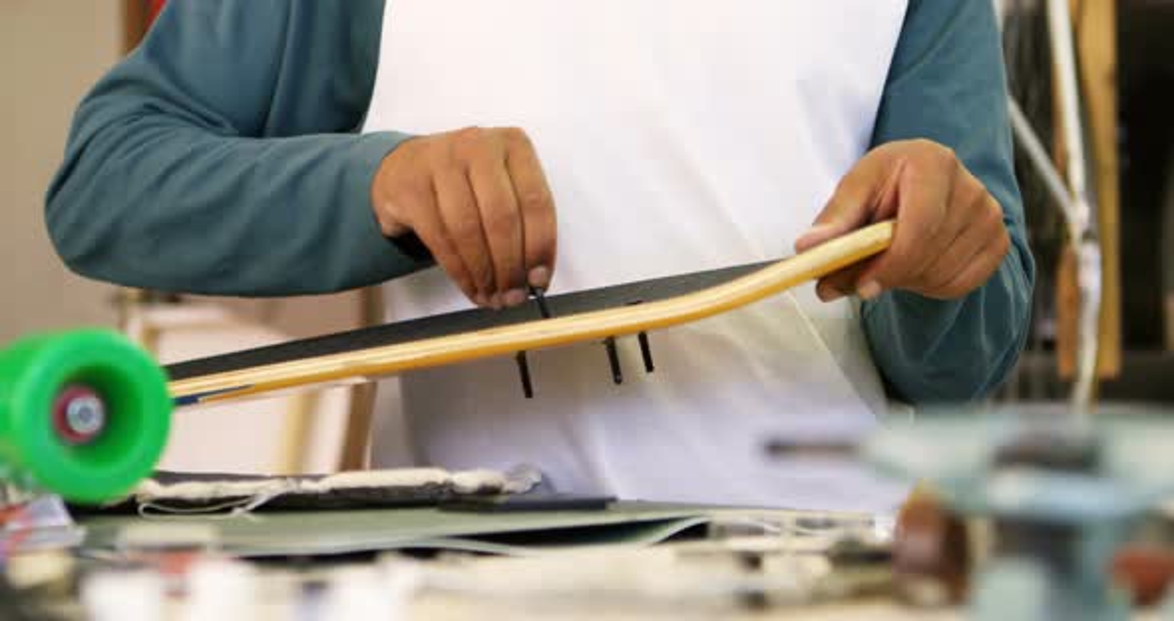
1. Need depth of the skateboard deck seen at x=512, y=329 from the camera.
[A] 77.4 inches [B] 47.0 inches [C] 127.5 inches
B
